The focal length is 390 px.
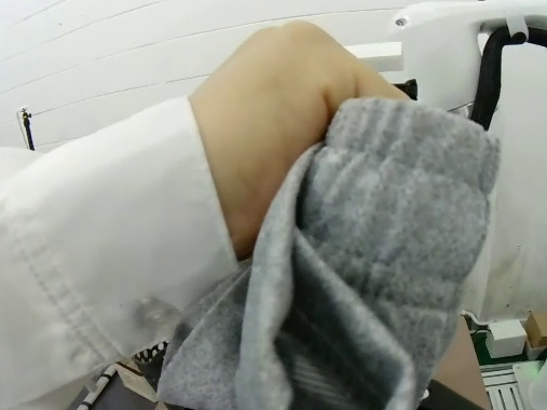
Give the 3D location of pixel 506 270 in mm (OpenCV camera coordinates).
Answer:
(1132, 312, 1644)

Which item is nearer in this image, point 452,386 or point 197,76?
point 452,386

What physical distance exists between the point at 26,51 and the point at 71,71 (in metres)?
0.389

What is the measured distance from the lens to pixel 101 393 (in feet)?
5.792

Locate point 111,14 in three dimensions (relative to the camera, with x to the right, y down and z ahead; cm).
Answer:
(-80.0, -93.9, 165.2)

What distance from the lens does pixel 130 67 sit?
5.641 ft

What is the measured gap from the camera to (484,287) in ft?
5.560

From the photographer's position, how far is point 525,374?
699 millimetres

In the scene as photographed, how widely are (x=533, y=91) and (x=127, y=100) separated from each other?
1.862 meters

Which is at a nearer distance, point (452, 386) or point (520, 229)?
point (452, 386)

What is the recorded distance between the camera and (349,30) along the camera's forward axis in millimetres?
1515

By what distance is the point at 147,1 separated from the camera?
1.609m

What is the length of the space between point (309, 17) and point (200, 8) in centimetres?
49.1

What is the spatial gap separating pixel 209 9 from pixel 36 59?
1.058 metres

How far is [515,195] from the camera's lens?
1.525m

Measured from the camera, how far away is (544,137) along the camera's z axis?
1410 millimetres

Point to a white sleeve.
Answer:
(72,256)
